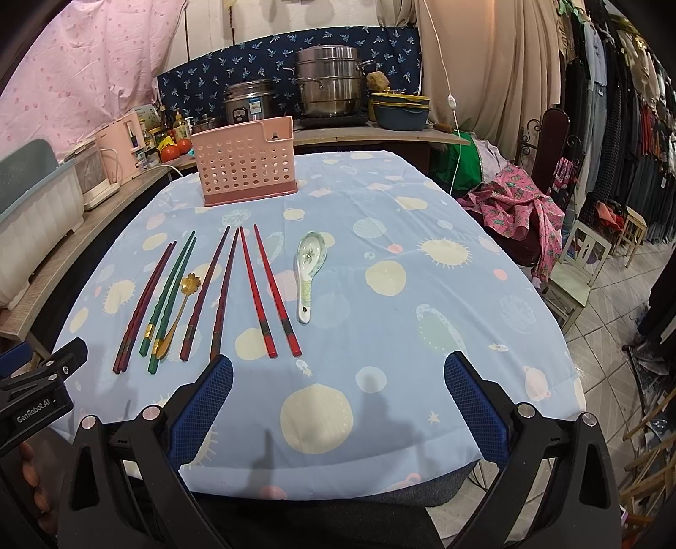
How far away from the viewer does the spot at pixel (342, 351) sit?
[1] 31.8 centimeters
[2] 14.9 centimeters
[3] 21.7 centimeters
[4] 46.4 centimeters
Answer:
[3] 21.7 centimeters
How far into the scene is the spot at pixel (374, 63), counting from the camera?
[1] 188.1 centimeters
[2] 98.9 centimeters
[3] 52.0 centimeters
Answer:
[2] 98.9 centimeters
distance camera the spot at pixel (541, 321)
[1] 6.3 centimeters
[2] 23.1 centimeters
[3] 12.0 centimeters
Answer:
[2] 23.1 centimeters
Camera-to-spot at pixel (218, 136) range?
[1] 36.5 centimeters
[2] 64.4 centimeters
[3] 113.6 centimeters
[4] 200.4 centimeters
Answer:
[1] 36.5 centimeters
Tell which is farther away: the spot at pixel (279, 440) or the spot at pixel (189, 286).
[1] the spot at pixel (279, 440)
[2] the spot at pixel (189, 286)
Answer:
[2] the spot at pixel (189, 286)
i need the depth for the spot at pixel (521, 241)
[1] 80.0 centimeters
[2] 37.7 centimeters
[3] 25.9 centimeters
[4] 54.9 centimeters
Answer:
[1] 80.0 centimeters
